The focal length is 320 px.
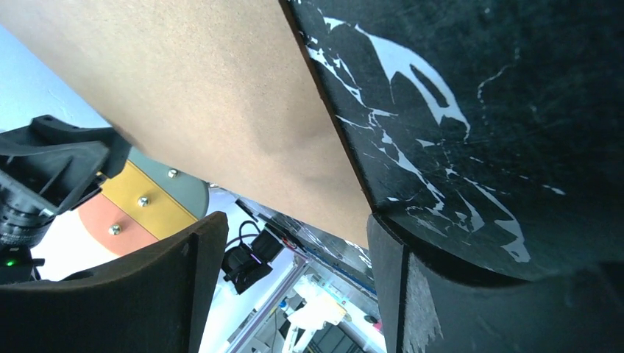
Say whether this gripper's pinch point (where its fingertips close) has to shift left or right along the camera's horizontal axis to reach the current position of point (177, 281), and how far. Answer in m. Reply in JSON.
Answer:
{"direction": "left", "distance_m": 0.032}

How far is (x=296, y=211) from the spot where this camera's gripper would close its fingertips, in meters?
0.085

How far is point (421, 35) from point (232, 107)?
103 mm

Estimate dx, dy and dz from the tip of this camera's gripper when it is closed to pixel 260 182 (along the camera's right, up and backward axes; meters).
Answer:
(-0.028, 0.016, -0.070)

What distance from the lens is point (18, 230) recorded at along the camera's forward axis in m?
0.347

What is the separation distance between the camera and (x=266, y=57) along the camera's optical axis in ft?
0.313

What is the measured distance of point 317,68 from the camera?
0.088 m

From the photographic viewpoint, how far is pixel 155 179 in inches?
25.14

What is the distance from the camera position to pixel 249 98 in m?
0.126

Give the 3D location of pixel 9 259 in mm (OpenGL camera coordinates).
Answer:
(-341, -90, -355)

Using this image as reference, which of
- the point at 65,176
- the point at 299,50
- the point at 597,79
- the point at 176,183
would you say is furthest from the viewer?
the point at 176,183

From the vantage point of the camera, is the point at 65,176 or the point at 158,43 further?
the point at 65,176

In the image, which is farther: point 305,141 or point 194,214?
point 194,214

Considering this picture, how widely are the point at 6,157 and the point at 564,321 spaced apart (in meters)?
0.413

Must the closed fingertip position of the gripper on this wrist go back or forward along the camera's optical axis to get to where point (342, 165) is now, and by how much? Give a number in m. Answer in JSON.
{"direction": "back", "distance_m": 0.024}

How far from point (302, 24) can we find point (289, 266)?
1098mm

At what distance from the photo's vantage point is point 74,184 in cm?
31.1

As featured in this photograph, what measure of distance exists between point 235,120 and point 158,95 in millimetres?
75

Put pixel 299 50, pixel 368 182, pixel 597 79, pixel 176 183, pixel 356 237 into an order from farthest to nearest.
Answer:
pixel 176 183 > pixel 356 237 > pixel 368 182 > pixel 299 50 > pixel 597 79

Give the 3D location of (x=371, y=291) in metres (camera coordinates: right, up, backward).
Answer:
(0.076, -0.144, -0.410)

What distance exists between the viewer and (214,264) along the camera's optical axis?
0.128m

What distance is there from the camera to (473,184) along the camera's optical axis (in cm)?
8.0

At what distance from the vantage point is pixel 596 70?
4.2 cm

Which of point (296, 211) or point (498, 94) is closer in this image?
point (498, 94)

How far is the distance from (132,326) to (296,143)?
8.7 centimetres

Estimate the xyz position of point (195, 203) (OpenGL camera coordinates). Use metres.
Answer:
(-0.245, -0.049, -0.666)
